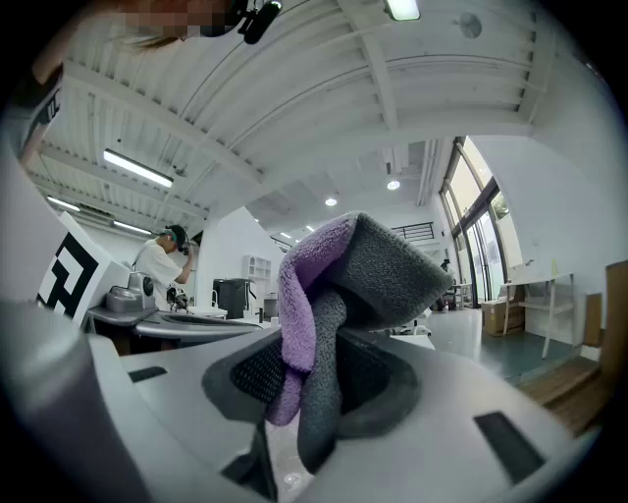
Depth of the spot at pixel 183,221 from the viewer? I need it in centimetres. Maybe 313.7 centimetres.
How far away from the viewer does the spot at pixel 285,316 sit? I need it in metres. Close to 0.081 metres.
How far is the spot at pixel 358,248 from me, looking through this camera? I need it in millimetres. Approximately 90 millimetres.
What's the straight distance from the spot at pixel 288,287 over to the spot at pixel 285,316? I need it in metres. I'd say 0.018 metres.
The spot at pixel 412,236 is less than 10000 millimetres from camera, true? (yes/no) yes
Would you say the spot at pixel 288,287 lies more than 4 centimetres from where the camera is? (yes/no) yes
